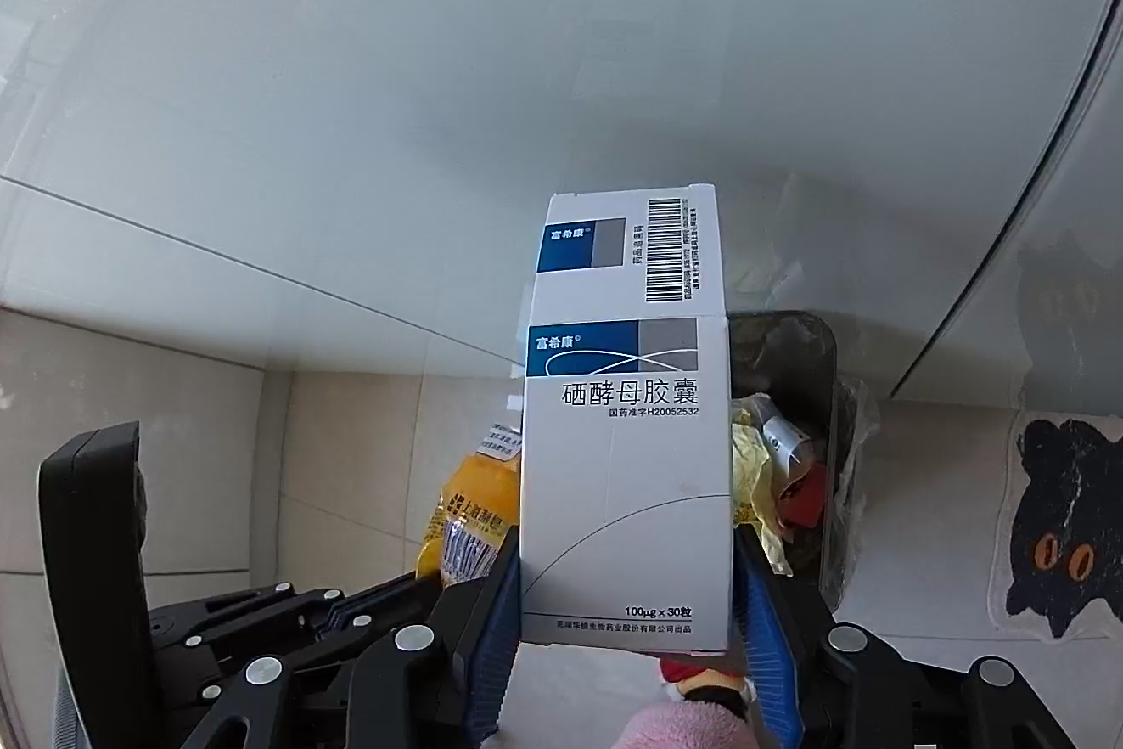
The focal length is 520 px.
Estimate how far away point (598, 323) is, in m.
0.116
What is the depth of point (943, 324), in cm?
24.9
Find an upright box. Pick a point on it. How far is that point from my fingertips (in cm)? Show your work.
Where the fingertips would meet: at (629, 556), depth ≈ 12.9 cm
Upright box: at (627, 464), depth ≈ 10.5 cm
Forward = object depth − fingertip depth = 10.5 − 12.9 = -2.4 cm
Right of the fingertips ≈ -0.1 cm
Down from the fingertips ≈ -2.6 cm
Distance = √(forward² + right² + down²) = √((-2.4)² + (-0.1)² + (-2.6)²) = 3.5 cm
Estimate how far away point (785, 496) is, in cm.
37.8
